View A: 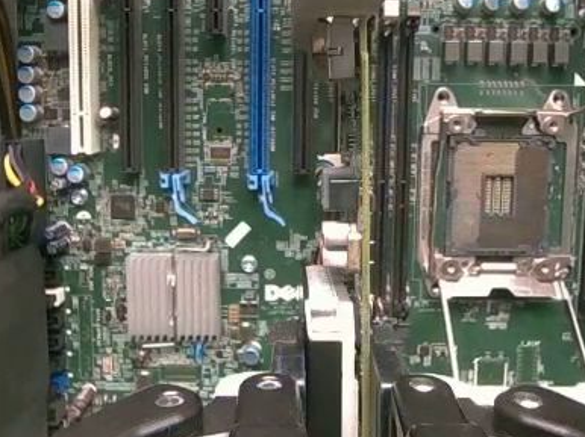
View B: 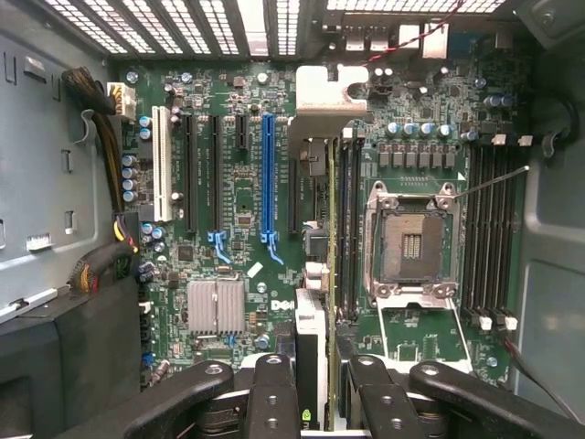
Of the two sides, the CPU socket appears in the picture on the right.
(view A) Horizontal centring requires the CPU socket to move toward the left.
